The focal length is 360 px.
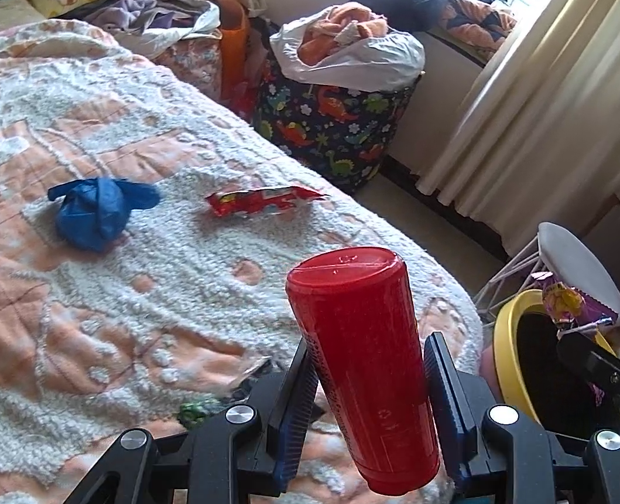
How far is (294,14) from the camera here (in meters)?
1.404

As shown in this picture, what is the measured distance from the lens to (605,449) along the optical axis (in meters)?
0.051

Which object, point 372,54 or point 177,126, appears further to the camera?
point 372,54

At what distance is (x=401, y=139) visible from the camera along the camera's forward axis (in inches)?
55.72

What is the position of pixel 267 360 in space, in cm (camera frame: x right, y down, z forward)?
(-2.6, 6.4, 20.9)

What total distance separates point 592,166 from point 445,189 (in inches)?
23.25

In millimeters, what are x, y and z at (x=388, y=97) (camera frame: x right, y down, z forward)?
(231, -484, 1035)

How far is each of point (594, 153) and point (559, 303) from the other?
1210 millimetres

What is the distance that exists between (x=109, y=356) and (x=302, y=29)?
3.765 ft

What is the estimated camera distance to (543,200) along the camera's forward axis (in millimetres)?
1164

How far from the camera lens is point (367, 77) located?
3.183ft

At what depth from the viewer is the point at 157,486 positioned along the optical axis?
6.8 cm

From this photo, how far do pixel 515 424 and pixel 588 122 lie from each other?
1.384 metres

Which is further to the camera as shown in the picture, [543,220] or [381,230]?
[543,220]

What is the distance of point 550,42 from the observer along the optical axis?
857mm

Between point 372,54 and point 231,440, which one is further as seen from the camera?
point 372,54

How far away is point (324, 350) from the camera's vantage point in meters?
0.099

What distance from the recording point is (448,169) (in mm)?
1260

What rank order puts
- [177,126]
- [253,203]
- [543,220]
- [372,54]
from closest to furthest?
[253,203]
[177,126]
[372,54]
[543,220]

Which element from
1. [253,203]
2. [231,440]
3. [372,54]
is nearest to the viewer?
[231,440]

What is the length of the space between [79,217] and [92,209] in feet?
0.034

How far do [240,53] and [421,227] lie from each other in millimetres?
1083

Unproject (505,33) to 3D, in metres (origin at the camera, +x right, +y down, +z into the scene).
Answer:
(0.706, -0.852, 1.043)
